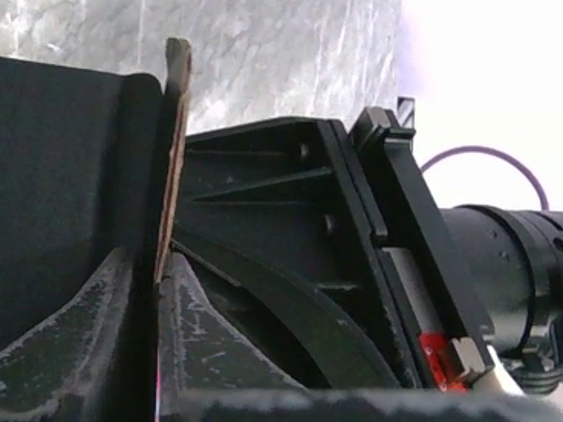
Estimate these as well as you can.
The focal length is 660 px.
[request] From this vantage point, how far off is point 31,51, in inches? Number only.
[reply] 8.7
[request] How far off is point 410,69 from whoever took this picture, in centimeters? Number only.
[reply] 78.0
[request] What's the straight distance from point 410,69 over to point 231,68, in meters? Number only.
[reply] 0.458
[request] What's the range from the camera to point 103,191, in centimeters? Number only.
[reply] 14.6
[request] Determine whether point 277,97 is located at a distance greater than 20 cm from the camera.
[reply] yes
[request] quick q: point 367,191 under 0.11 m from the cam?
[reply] no
